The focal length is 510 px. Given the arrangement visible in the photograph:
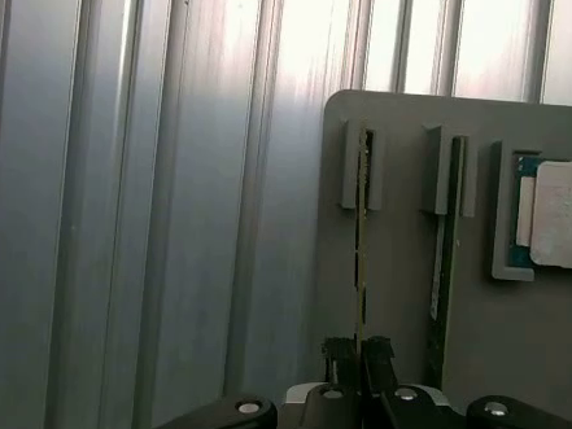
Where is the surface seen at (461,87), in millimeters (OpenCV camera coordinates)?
(78, -56, 219)

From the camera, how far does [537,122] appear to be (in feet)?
0.697

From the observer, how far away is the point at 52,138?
231 millimetres

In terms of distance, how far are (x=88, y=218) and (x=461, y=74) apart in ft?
0.582

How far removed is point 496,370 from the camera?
0.220m

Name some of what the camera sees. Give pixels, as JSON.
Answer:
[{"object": "slotted post", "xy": [361, 167]}]

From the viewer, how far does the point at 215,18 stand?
22.3 centimetres

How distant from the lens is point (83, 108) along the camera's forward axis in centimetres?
23.0

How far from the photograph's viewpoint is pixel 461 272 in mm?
218

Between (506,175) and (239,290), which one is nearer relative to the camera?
(506,175)

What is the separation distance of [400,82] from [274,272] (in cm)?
10.1

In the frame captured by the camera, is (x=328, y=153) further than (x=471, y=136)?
Yes

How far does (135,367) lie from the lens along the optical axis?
23.6 cm

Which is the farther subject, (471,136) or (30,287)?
(30,287)

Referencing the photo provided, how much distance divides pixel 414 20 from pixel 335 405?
0.175 meters

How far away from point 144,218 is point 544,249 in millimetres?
171

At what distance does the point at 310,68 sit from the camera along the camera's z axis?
222mm

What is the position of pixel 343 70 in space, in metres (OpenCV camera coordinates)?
(0.025, -0.064, 0.222)
